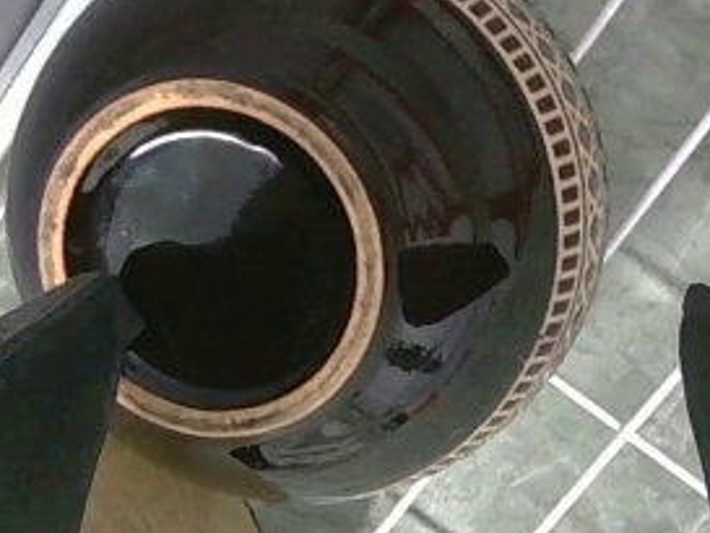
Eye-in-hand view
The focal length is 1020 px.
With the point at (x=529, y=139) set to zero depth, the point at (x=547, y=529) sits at 9.6 centimeters.
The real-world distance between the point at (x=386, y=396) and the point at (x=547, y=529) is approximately 11.7 centimeters.
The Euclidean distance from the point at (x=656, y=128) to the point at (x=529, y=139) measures 8.3 centimeters.
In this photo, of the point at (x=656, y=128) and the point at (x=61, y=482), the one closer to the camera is the point at (x=61, y=482).
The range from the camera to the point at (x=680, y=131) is 23.0 centimeters.
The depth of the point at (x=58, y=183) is 15.5 centimeters.
